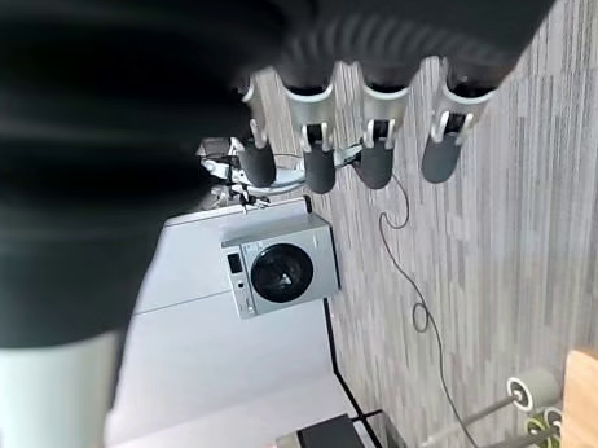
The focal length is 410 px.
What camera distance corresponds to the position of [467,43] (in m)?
0.084

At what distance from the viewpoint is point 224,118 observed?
2.89 inches

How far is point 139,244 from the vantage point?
0.250 feet

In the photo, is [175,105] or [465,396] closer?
[175,105]

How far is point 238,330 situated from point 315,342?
55.0cm

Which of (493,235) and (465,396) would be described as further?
(465,396)

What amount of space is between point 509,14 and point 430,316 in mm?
1469

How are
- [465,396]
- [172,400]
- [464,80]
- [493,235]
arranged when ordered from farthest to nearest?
1. [172,400]
2. [465,396]
3. [493,235]
4. [464,80]

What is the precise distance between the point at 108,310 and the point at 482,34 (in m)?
0.090

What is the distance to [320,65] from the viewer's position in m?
0.101

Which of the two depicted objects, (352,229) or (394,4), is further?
(352,229)

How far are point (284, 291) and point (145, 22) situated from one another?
231.3 centimetres

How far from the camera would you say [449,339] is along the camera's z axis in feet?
4.399

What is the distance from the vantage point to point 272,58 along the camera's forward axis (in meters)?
0.074

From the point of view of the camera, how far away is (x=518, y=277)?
978mm

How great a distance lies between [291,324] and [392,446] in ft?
3.195

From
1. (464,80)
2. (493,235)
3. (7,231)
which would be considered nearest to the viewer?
(7,231)

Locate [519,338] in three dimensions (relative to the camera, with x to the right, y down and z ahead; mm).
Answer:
(574, 298, 1016)

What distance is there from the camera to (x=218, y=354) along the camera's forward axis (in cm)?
264.8

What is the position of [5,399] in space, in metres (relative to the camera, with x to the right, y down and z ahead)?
(-0.052, 0.032, 0.075)

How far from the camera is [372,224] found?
175.1 centimetres

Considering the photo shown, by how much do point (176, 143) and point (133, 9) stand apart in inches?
0.76

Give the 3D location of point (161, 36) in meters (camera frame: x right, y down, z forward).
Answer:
(-0.019, -0.025, 0.059)
